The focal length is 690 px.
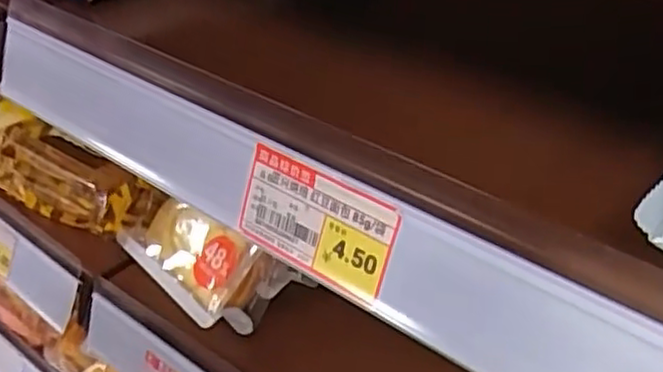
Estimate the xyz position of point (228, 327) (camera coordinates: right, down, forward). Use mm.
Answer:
(-66, 91, 455)

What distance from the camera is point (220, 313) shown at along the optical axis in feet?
1.483

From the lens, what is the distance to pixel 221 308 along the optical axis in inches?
17.78

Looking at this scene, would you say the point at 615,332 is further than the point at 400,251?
No

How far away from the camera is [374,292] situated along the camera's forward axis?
24.5cm

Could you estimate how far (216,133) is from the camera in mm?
285

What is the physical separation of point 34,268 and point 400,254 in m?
0.365

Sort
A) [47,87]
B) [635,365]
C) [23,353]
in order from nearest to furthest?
1. [635,365]
2. [47,87]
3. [23,353]

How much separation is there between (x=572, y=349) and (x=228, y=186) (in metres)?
0.146

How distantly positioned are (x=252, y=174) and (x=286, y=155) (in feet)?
0.068

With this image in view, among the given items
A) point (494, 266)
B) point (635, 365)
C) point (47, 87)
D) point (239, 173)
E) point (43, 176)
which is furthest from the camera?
point (43, 176)

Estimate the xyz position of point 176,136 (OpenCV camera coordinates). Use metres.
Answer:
(-0.065, -0.021, 0.298)

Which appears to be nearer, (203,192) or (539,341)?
(539,341)

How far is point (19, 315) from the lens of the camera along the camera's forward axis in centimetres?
71.8

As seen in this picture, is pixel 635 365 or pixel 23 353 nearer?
pixel 635 365

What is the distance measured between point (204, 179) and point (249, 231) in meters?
0.030

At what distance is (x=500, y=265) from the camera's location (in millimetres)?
217

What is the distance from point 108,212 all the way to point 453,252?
306 millimetres

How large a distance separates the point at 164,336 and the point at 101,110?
0.584 ft

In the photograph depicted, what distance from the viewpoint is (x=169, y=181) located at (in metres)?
0.302

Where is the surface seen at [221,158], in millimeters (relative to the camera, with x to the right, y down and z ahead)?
(-44, -11, 284)

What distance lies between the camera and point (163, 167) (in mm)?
302

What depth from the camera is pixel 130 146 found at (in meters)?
0.316
